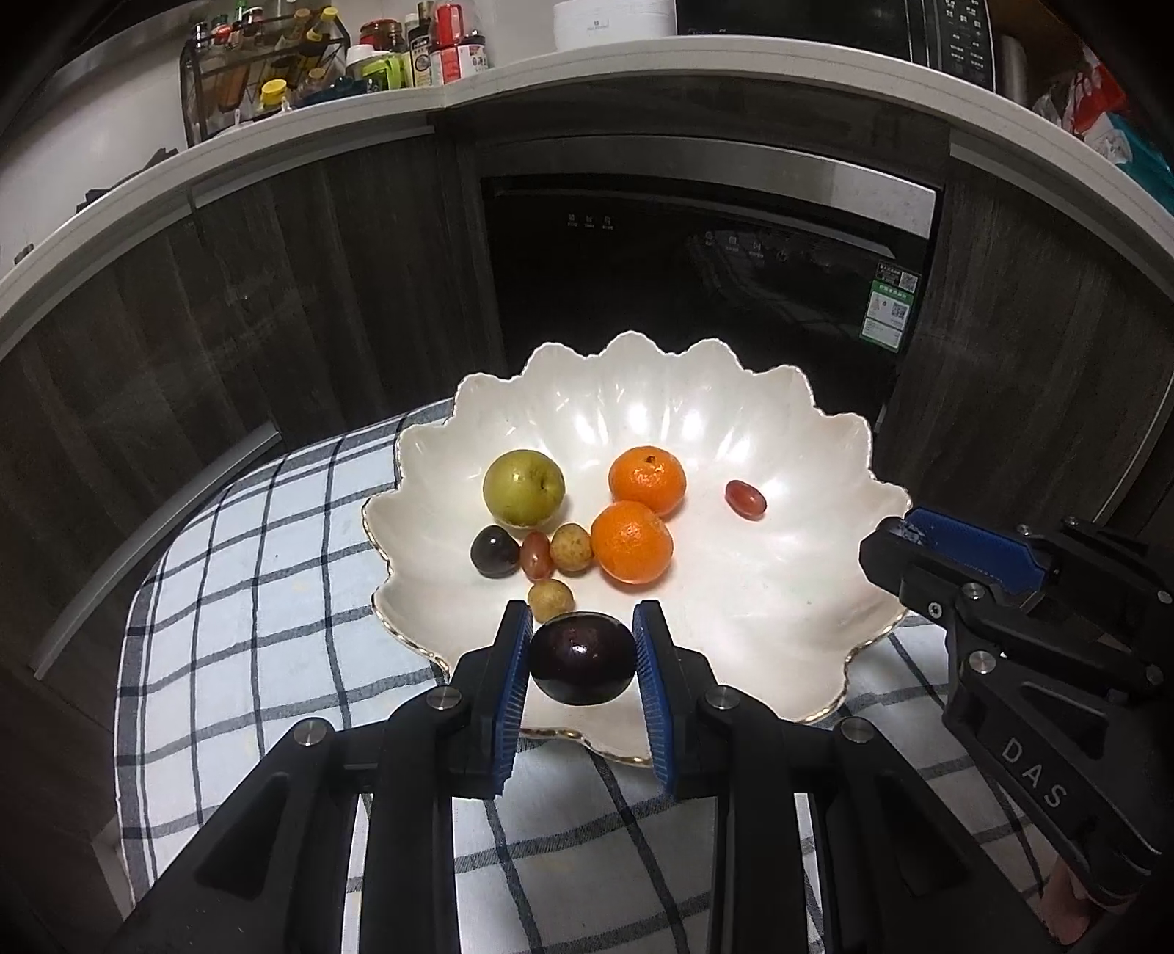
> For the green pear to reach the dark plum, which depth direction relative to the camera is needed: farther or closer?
Closer
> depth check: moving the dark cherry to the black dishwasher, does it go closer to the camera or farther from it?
Farther
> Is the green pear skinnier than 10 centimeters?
Yes
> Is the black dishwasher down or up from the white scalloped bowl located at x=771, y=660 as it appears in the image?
Up
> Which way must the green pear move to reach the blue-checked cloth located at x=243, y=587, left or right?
Left
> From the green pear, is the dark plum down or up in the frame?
Down
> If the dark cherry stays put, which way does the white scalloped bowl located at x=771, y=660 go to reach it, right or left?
Left
